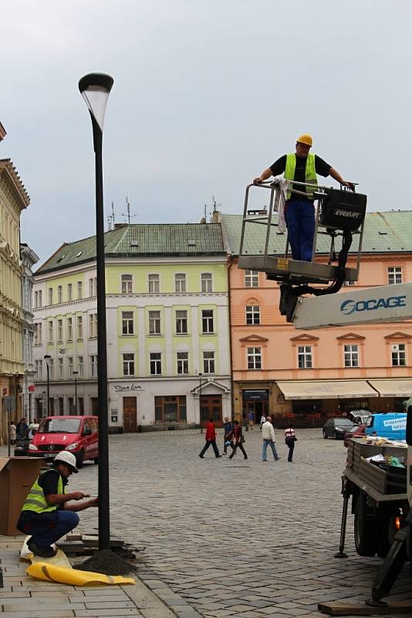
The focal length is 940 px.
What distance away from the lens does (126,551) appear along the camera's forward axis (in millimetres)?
11859

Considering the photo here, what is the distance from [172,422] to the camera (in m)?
70.1

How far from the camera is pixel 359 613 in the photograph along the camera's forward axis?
847cm

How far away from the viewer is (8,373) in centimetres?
5575

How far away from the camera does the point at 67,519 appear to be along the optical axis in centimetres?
1079

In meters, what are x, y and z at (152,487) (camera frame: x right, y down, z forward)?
(-1.30, 4.31, 22.69)

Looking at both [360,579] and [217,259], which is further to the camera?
[217,259]

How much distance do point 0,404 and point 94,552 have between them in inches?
1687

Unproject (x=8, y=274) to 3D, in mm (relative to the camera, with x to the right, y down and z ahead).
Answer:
(-12172, -2112, 57562)

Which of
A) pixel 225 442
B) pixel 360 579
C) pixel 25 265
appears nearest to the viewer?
pixel 360 579

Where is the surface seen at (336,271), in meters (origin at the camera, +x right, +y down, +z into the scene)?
(1.37, -0.39, 9.83)

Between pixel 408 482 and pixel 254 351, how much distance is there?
61872 mm

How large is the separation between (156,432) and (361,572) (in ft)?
192

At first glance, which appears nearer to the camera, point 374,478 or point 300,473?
point 374,478

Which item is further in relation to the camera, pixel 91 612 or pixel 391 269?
pixel 391 269

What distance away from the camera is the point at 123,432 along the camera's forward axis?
69.6 metres

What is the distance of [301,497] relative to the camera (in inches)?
764

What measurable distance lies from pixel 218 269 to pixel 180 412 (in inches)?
450

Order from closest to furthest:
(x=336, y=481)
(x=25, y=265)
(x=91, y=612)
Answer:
(x=91, y=612), (x=336, y=481), (x=25, y=265)

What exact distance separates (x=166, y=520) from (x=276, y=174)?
7936 mm

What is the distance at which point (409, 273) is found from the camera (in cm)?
7231

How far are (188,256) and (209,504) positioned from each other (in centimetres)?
5489

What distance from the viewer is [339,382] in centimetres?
6944
